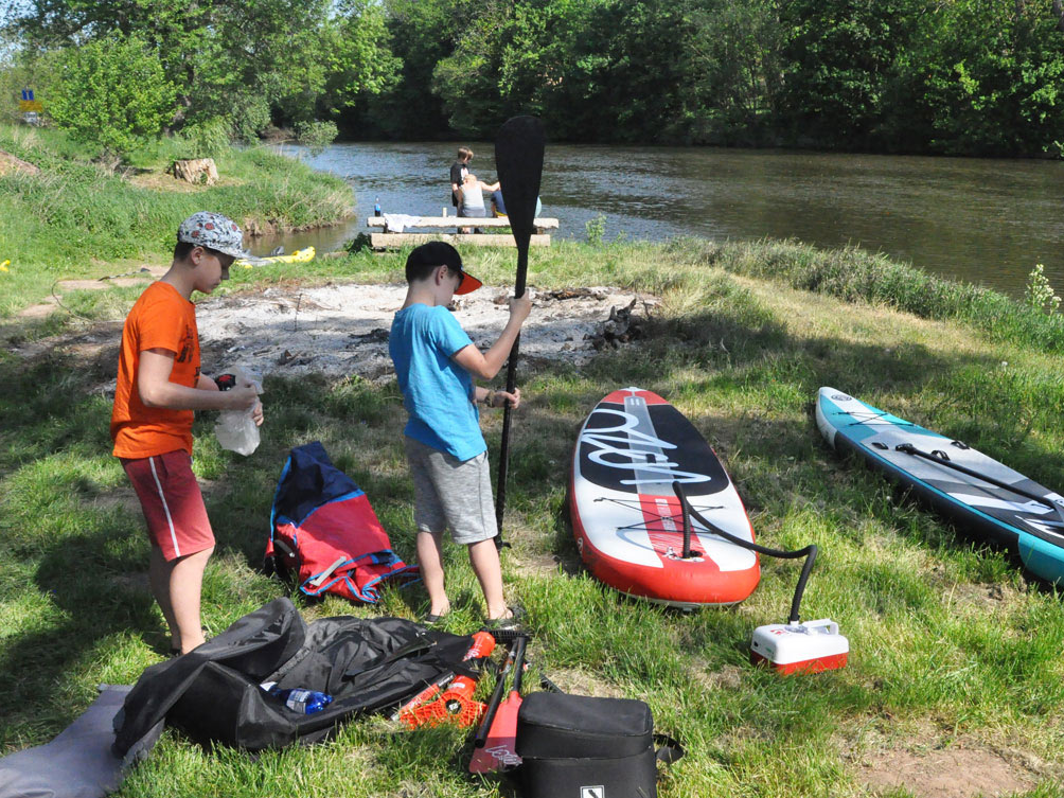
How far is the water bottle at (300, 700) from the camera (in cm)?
283.4
